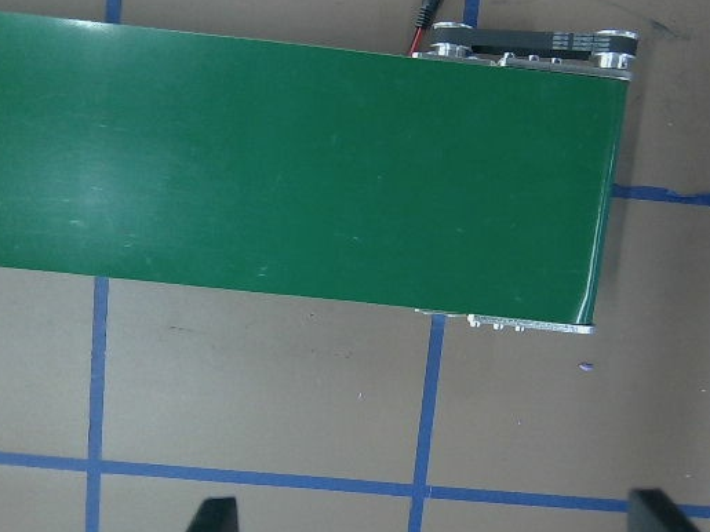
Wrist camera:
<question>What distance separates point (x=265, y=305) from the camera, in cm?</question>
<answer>46.0 cm</answer>
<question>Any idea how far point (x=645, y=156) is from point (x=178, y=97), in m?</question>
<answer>0.314 m</answer>
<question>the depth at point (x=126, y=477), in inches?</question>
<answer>19.0 in</answer>
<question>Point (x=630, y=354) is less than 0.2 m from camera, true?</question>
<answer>nope</answer>
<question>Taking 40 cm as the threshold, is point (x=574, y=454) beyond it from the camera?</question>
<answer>yep</answer>
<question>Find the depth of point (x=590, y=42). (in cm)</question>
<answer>37.6 cm</answer>
